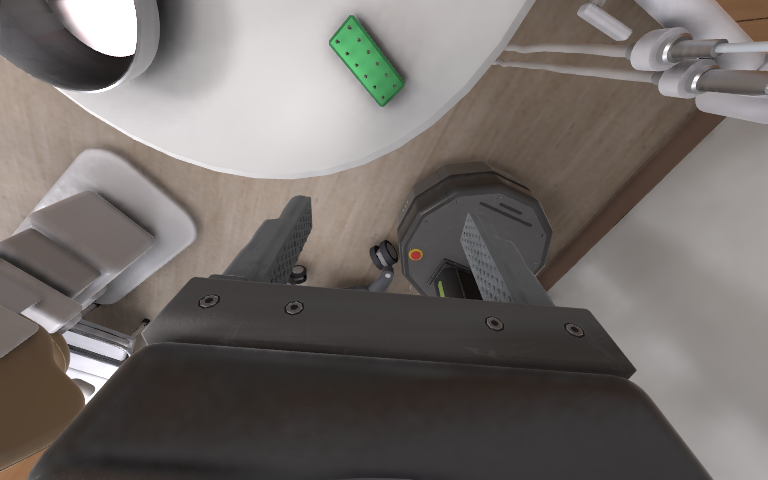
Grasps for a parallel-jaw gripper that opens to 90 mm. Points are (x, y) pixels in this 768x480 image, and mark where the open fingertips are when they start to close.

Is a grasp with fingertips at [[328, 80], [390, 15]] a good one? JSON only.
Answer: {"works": true}

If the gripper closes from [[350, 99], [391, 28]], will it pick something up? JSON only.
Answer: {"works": true}

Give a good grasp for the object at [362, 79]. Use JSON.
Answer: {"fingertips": [[347, 87], [391, 38]]}

